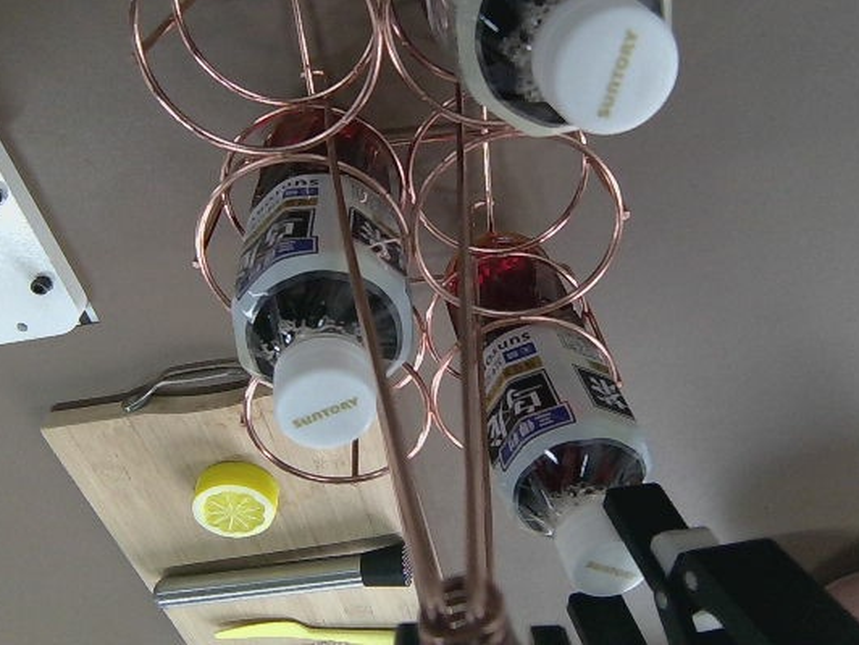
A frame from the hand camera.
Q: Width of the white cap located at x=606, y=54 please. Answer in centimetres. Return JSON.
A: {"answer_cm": 3.4}
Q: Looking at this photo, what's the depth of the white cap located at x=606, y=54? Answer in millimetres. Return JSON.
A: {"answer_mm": 173}
